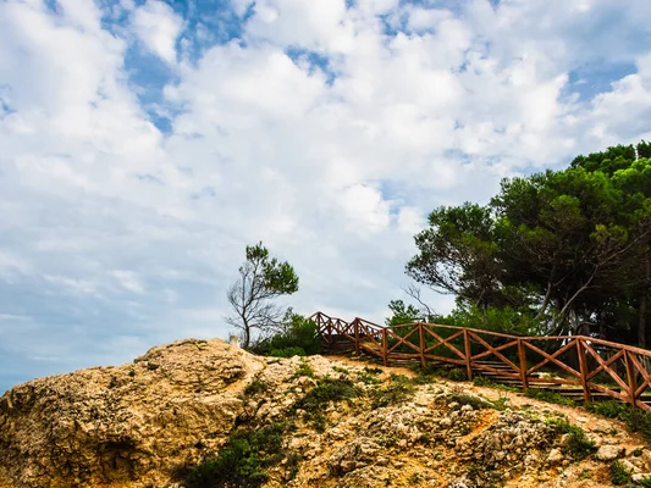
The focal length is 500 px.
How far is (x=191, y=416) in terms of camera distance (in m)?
10.9

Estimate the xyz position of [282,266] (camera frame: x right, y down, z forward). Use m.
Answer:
(-2.00, 1.06, 23.41)

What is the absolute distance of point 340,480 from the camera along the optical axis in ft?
27.8

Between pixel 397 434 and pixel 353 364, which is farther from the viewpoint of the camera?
pixel 353 364

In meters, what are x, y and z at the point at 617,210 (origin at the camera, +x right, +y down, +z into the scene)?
(10.86, -1.25, 18.69)

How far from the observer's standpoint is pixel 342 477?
335 inches

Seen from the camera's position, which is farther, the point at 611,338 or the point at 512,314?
the point at 611,338

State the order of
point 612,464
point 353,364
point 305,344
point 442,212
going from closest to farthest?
point 612,464
point 353,364
point 305,344
point 442,212

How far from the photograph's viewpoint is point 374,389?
11.5 meters

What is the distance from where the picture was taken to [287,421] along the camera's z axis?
35.0ft

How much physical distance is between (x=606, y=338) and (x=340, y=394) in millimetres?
14991

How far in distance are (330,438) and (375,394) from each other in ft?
5.78

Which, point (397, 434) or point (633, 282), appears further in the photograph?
point (633, 282)

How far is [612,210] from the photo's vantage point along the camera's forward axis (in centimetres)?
1856

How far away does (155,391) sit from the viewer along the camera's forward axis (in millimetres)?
11474

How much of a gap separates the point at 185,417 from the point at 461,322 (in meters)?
9.67

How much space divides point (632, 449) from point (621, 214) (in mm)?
13553

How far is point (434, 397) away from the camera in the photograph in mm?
10183

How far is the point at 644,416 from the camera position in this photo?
803cm

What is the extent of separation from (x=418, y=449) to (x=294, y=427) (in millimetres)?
2888

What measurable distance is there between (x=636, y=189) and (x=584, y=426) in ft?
49.2

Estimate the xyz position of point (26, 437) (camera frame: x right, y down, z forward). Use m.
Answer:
(-6.69, 4.33, 11.11)

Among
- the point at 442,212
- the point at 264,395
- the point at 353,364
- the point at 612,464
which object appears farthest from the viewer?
the point at 442,212
